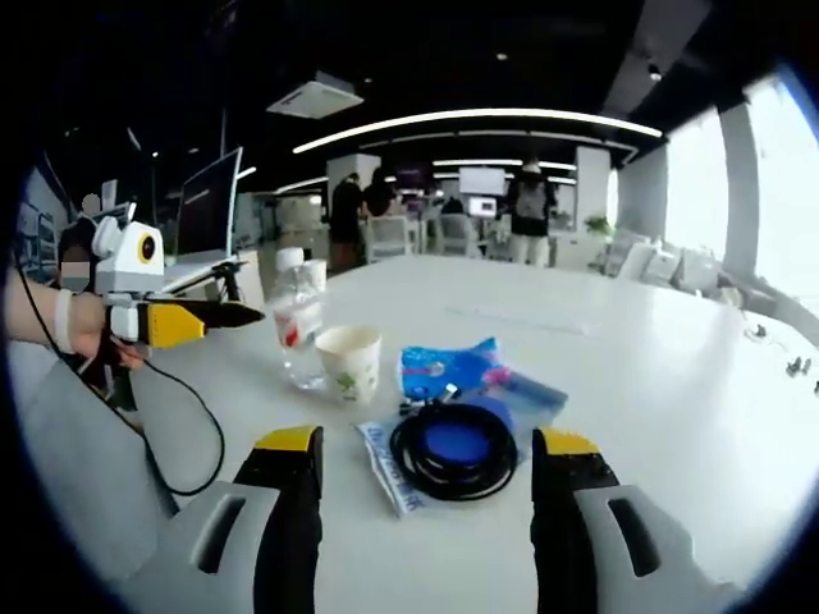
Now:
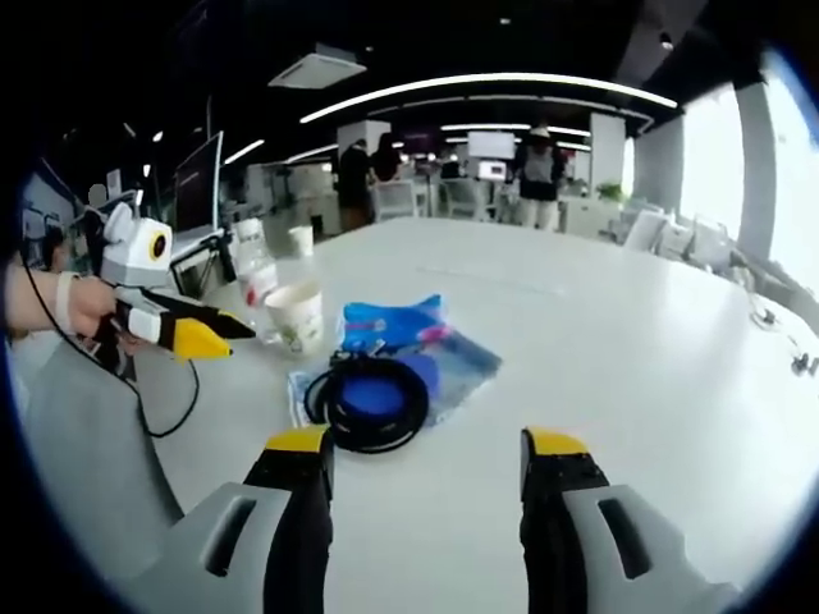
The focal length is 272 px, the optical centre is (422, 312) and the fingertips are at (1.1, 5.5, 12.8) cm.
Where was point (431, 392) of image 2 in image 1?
[513, 435]
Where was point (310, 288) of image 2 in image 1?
[368, 332]
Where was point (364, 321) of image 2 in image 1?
[422, 366]
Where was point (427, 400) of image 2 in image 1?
[513, 444]
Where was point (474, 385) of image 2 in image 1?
[546, 423]
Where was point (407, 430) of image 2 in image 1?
[500, 477]
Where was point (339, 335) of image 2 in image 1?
[399, 382]
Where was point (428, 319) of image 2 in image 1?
[483, 361]
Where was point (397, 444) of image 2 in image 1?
[491, 491]
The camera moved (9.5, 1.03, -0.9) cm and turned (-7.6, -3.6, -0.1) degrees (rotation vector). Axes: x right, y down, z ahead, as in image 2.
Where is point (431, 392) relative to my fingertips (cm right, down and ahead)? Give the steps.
In image 1: (513, 435)
Lens distortion: too large to triangulate
Depth ~ 25.7 cm
Right of the camera ~ 1.0 cm
Down from the camera ~ 7.8 cm
Offset = (right, down, depth) - fingertips = (1.0, 7.8, 25.7) - (1.1, 5.5, 12.8) = (-0.1, 2.3, 12.9) cm
Between the fingers? no
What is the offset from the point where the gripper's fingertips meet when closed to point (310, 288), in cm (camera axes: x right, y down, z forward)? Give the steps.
In image 1: (368, 332)
Lens distortion: too large to triangulate
Depth ~ 32.7 cm
Right of the camera ~ -14.3 cm
Down from the camera ~ -3.1 cm
Offset = (right, down, depth) - fingertips = (-14.3, -3.1, 32.7) - (1.1, 5.5, 12.8) = (-15.4, -8.6, 19.9) cm
Between the fingers? no
